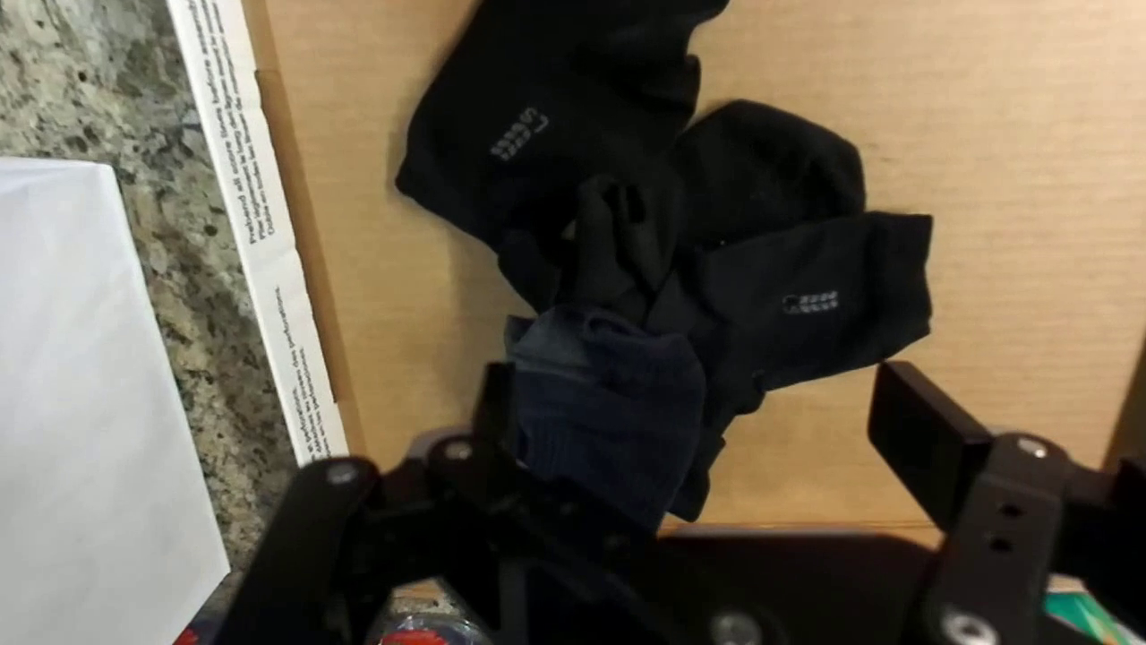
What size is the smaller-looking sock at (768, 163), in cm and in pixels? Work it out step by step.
Physical size ≈ 6.4 cm
Endpoints: (684, 182), (852, 145)
Size in pixels = √((852 − 684)² + (182 − 145)²) = 172 px
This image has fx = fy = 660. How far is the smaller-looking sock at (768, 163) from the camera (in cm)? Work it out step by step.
Depth = focal length × physical size / size in pixels = 660 × 6.4 / 172 = 24.6 cm
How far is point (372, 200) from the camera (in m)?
0.280
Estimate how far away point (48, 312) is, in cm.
25.3
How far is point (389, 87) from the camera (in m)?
0.261
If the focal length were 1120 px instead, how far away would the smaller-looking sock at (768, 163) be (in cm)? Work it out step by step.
Depth = focal length × physical size / size in pixels = 1120 × 6.4 / 172 = 41.7 cm
